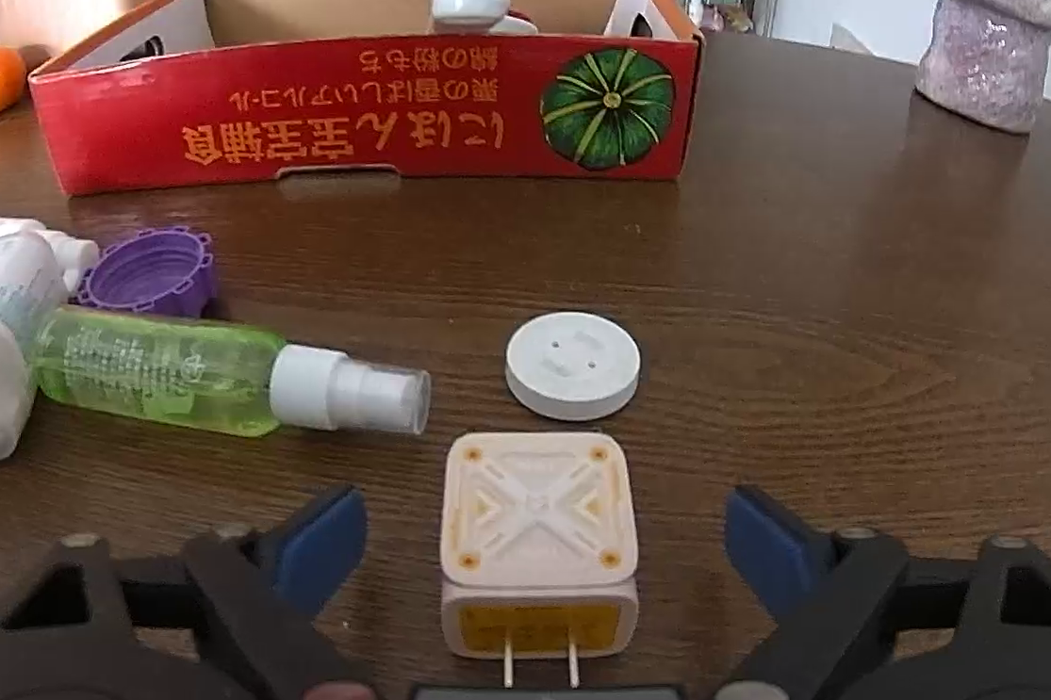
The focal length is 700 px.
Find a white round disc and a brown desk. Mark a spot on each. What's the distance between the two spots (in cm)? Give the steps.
White round disc: pixel (572, 370), depth ≈ 20.8 cm
Brown desk: pixel (829, 329), depth ≈ 24.4 cm
Gap across the image ≈ 9.7 cm
Depth gap = 24.4 − 20.8 = 3.6 cm
Total distance = √(gap across the image² + depth gap²) = √(9.7² + 3.6²) = 10.3 cm
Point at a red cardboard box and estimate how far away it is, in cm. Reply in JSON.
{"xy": [368, 125], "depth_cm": 29.7}
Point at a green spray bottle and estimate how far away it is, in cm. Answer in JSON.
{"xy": [169, 370], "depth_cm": 17.5}
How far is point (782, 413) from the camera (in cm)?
21.0
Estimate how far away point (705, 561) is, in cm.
16.8
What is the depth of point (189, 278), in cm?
21.9
